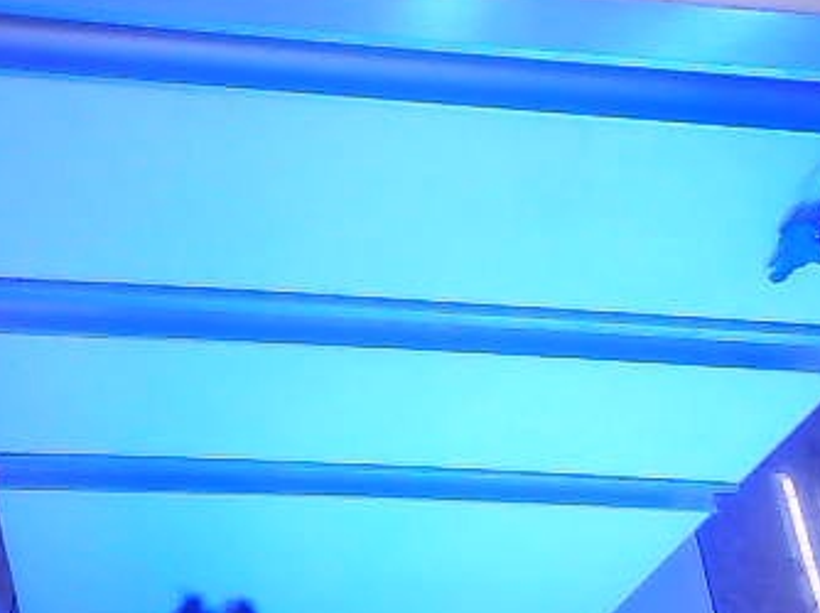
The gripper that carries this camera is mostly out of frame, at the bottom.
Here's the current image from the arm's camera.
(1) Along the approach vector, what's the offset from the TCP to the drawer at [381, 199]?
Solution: Estimated 30 cm.
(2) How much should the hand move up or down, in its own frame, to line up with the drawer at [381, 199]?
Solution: You'd move 14 cm down.
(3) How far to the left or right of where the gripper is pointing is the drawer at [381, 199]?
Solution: It's 3 cm right.
